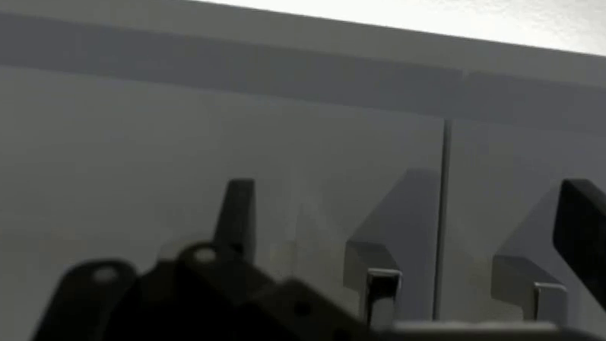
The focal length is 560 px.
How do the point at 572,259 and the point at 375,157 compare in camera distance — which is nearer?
the point at 572,259

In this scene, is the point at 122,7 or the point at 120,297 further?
the point at 122,7

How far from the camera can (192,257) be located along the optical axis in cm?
11.4

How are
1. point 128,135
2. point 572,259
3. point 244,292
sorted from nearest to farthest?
point 244,292, point 572,259, point 128,135

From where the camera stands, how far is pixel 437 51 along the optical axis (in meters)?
0.249

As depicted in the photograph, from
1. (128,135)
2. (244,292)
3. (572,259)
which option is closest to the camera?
(244,292)

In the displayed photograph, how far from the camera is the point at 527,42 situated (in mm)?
601

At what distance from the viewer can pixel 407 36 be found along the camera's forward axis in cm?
24.8

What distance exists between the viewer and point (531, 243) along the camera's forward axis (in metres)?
0.234

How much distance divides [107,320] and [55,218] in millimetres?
138

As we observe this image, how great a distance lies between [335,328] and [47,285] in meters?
0.164

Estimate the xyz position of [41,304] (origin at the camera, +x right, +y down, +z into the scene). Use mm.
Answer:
(-99, 50, 214)

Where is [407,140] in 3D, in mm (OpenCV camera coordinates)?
(45, -13, 241)

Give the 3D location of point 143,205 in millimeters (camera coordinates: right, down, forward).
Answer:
(-64, 14, 222)

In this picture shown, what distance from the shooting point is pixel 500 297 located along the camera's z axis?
0.223m

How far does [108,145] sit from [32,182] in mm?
32

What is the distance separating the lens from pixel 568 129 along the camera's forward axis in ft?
0.802

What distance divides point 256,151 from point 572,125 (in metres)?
0.139

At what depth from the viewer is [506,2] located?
0.600 meters

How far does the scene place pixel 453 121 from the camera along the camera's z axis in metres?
0.238

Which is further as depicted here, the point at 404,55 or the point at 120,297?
the point at 404,55

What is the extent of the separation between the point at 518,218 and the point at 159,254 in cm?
14.6

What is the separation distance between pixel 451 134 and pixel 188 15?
123mm
